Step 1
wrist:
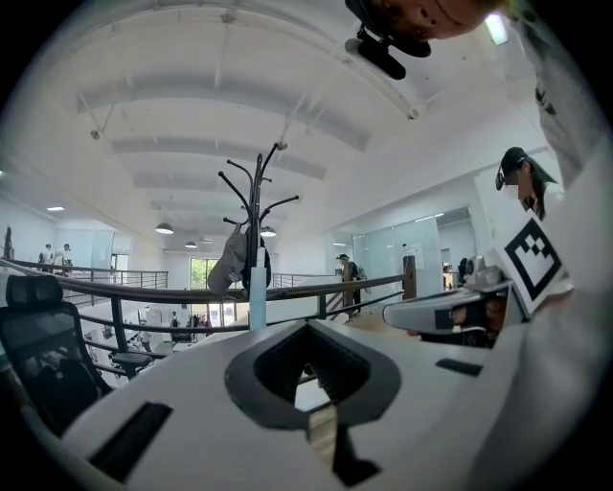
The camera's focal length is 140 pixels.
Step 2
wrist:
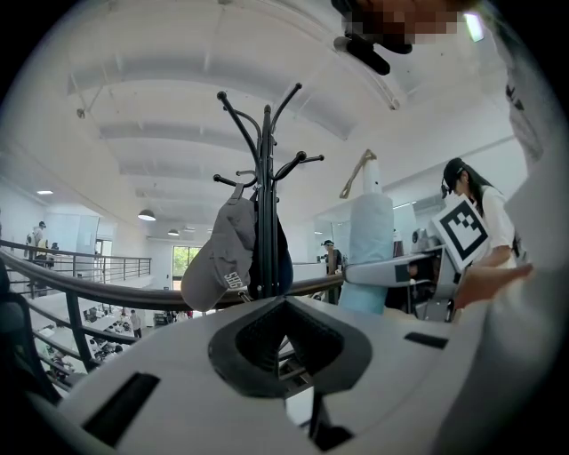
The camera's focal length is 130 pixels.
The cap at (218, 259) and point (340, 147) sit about 11.5ft from each other.
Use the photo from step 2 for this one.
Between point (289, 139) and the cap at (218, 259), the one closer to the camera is the cap at (218, 259).
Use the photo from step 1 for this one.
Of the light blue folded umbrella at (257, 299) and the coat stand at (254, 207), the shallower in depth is the light blue folded umbrella.
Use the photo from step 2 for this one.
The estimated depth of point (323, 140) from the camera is 9.6ft.
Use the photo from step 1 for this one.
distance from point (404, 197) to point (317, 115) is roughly 6.3ft
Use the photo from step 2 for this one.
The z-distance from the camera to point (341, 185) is 8.9ft.
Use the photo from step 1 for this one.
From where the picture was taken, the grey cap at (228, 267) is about 1.7ft away.
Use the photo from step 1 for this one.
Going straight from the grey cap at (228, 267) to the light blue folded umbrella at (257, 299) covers 0.5ft.
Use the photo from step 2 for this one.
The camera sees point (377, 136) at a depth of 6.4ft.
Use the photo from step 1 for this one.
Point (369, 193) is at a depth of 8.6ft.
